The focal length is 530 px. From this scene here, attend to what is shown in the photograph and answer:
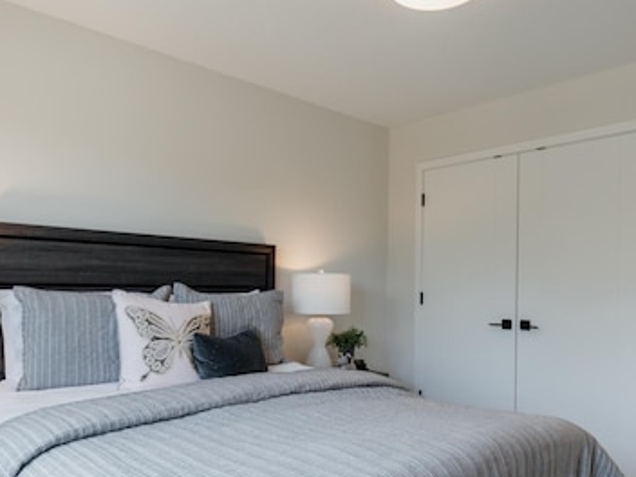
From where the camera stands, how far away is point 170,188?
10.2 ft

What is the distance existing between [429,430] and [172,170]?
215 centimetres

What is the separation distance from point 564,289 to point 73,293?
2760 millimetres

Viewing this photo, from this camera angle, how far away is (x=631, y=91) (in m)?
3.04

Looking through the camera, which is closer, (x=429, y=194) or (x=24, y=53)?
(x=24, y=53)

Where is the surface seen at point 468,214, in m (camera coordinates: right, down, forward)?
(1.08, -0.17, 3.79)

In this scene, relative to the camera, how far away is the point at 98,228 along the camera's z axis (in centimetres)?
281

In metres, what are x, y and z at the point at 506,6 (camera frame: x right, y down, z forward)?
(0.85, -1.03, 2.45)

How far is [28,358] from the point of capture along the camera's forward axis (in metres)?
2.21

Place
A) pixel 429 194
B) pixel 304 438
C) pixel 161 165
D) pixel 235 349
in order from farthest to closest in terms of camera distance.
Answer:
pixel 429 194 → pixel 161 165 → pixel 235 349 → pixel 304 438

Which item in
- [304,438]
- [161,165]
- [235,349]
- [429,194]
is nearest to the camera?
[304,438]

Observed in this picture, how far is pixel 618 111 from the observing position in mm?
3085

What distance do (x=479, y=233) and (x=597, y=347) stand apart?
3.52ft

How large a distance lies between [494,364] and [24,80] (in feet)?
10.5

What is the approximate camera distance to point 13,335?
228 cm

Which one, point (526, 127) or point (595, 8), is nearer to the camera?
point (595, 8)

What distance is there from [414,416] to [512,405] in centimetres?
200

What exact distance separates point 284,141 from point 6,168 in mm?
1673

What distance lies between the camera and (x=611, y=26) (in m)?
2.62

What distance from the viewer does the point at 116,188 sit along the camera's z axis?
2.89 metres

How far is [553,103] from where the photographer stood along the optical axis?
11.1ft

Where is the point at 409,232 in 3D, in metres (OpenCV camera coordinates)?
(0.72, -0.04, 4.18)

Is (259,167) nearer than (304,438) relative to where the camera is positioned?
No
